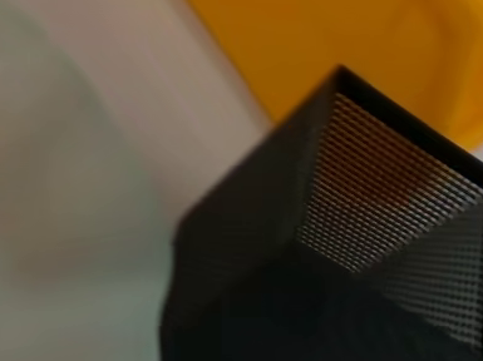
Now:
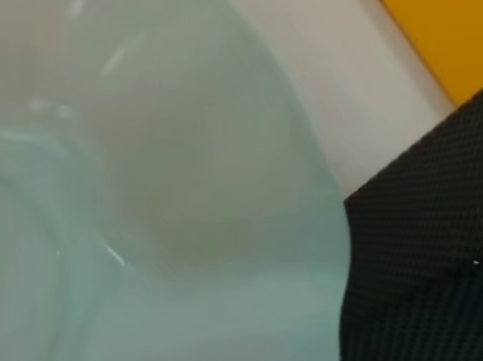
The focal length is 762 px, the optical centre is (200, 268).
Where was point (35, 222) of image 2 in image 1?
out of view
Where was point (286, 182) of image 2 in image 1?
[120, 203]
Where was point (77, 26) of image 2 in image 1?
out of view
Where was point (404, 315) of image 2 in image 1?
[216, 313]
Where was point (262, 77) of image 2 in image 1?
[97, 114]
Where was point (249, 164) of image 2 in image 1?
[88, 188]
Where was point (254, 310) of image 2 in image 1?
[93, 313]
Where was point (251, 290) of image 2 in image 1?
[91, 296]
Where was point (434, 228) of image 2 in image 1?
[238, 241]
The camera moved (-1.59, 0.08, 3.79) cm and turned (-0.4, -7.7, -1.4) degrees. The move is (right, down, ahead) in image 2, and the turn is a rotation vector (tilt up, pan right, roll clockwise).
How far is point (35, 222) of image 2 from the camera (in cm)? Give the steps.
Match in image 1: out of view, so can't triangulate
Estimated depth ≈ 23.1 cm
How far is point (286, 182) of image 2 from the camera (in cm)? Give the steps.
Match in image 1: (120, 203)
Lens distortion: small
With the camera's turn undone = (120, 203) rotated by (0.4, 7.7, 1.4) degrees = (224, 197)
Parallax in x = 224 - 286 = -62 px
Pixels from centre = 224 - 200 = 24 px
Depth = (focal length × move right - pixels from centre × move ahead) / parallax = (762 × (-1.59) - 24 × 3.79) / (-62) = (-1211.58 - 90.96) / (-62) = -1302.54 / (-62) = 21.0 cm
